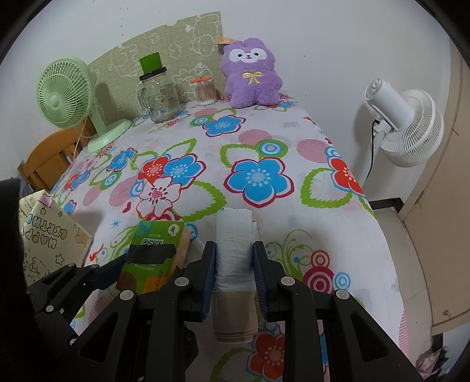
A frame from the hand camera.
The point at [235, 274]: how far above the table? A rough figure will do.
Its height is 34 mm.
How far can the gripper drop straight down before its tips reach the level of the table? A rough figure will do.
The tips are 24 mm up.
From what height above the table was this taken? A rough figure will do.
The camera is at 144 mm.
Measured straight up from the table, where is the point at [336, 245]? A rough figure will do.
Its height is 0 mm.
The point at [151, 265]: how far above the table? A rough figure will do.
Its height is 29 mm.
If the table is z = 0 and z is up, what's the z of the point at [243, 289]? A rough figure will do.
It's 32 mm up.
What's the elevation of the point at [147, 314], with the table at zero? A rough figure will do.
Its height is 68 mm.
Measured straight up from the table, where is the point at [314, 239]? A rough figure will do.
Its height is 0 mm.
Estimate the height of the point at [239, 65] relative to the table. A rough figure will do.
Its height is 101 mm.
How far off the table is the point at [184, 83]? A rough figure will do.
It's 64 mm up.
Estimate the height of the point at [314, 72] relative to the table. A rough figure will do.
It's 61 mm up.
